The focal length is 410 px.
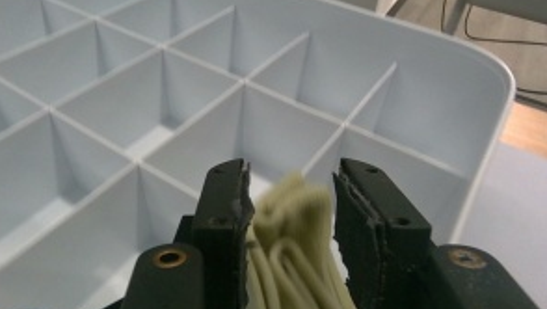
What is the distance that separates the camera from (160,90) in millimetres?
260

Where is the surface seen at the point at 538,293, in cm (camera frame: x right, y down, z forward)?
(13.6, 7.1, 21.0)

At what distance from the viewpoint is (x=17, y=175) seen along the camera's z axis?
194 millimetres

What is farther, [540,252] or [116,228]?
[540,252]

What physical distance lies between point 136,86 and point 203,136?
2.49 inches

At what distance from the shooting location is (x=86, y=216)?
0.521ft

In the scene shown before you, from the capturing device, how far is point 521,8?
1.49 metres

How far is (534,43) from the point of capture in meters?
2.11

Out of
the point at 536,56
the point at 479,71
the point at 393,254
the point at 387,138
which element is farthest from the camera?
the point at 536,56

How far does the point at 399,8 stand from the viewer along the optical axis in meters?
2.12

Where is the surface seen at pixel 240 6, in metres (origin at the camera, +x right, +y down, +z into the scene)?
(-0.024, -0.106, 0.292)

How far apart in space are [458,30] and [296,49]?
2.18 meters

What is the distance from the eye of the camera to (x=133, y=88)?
0.24 meters

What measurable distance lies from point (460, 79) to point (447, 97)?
0.01 metres

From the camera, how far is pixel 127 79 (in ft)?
0.76

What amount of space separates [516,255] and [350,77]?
0.470ft

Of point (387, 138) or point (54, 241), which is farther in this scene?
point (387, 138)
